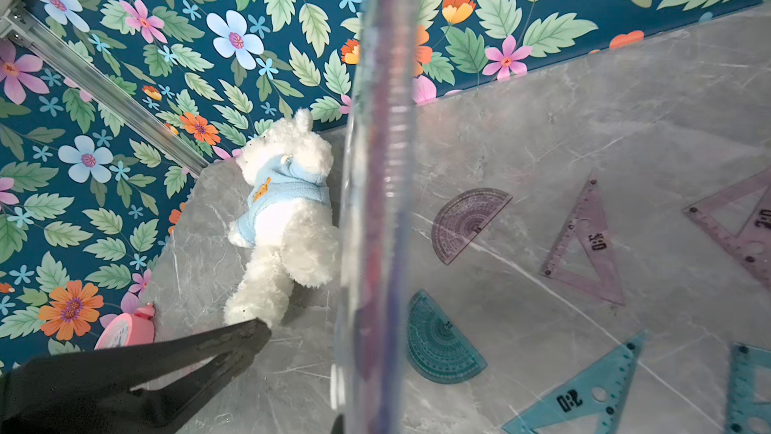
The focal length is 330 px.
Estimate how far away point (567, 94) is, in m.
0.38
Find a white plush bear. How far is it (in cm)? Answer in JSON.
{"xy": [300, 251], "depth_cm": 32.0}
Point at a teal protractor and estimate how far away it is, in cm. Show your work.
Pixel: (443, 355)
Opposite edges: (411, 364), (455, 326)
Apparent size = √((455 − 411)² + (364 − 326)²) = 58 px
Real size ≈ 5.6 cm
Distance = focal length × real size ÷ apparent size = 330 × 5.6 ÷ 58 = 31.9 cm
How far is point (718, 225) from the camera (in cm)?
25.9
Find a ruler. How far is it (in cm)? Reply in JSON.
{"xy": [573, 402], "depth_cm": 25.5}
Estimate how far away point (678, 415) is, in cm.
22.4
